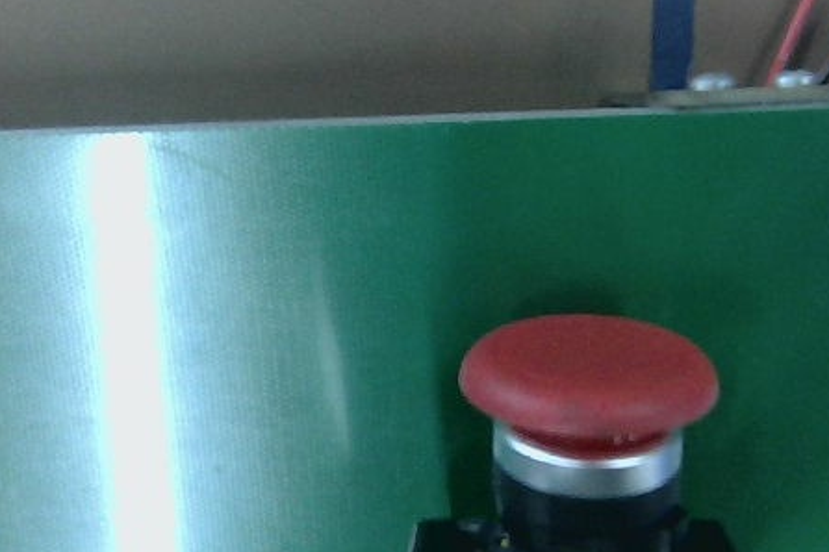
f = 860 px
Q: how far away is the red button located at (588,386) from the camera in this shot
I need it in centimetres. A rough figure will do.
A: Looks like 13 centimetres.
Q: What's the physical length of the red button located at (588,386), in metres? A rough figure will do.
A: 0.04 metres, roughly.
